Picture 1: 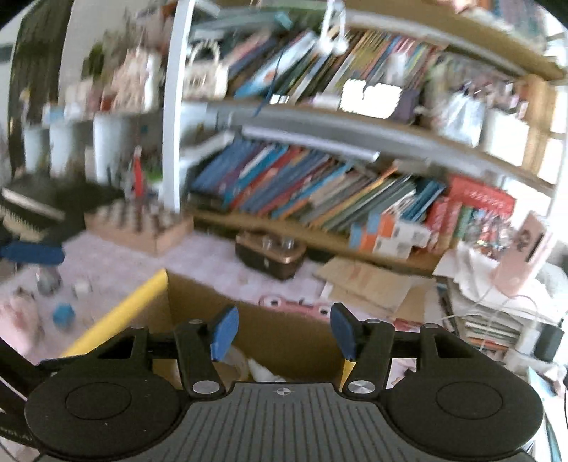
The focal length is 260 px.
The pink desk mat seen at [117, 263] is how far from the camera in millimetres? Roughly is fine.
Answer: roughly 479 millimeters
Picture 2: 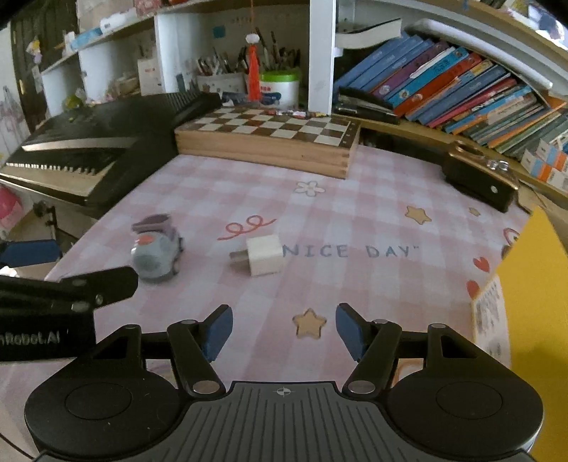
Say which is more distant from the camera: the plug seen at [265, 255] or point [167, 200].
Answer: point [167, 200]
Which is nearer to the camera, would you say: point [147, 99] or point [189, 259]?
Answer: point [189, 259]
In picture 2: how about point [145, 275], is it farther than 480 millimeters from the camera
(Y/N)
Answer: N
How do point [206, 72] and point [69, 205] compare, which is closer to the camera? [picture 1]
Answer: point [206, 72]
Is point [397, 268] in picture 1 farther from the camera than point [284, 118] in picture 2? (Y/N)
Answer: Y
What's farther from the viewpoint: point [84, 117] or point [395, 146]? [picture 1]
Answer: point [84, 117]
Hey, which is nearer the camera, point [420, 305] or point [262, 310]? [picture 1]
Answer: point [262, 310]
